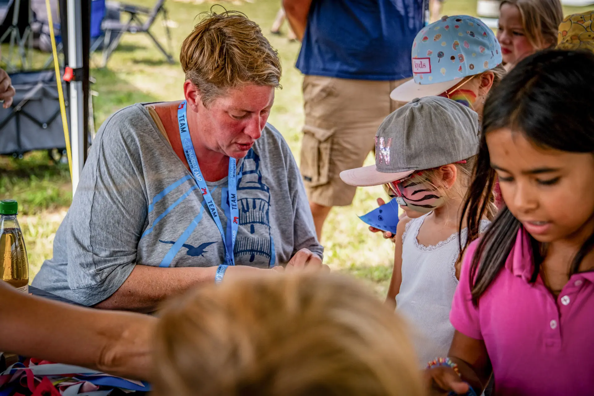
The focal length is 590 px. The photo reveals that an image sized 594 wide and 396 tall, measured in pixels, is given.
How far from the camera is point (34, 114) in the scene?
16.5 feet

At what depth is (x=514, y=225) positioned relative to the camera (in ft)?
4.43

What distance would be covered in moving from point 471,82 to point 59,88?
6.05 ft

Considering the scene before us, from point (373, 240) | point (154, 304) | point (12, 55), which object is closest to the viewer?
point (154, 304)

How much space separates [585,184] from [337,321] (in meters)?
0.75

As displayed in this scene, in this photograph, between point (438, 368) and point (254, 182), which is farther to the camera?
point (254, 182)

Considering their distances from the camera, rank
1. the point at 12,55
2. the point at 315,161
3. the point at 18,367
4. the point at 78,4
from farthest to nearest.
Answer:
the point at 12,55 > the point at 315,161 > the point at 78,4 > the point at 18,367

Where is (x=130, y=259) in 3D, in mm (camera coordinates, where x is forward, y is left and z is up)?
(1887, 536, -197)

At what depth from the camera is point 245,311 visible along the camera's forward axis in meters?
0.60

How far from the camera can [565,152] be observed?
1114 millimetres

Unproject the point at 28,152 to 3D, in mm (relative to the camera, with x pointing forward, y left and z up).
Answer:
(5531, 2527, 430)

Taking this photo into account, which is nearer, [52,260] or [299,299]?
[299,299]

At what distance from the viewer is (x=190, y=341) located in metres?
0.60

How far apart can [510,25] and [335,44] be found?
3.19ft

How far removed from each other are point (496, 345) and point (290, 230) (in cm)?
102

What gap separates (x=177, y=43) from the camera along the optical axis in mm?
11133

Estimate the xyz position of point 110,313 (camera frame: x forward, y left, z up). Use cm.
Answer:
(120, 38, -23)

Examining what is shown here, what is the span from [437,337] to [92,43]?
875 cm

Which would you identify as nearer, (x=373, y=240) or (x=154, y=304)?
(x=154, y=304)

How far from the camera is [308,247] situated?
7.34 feet

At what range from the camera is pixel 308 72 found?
11.1ft

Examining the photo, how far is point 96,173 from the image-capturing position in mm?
1866

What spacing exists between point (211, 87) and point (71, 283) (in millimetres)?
769
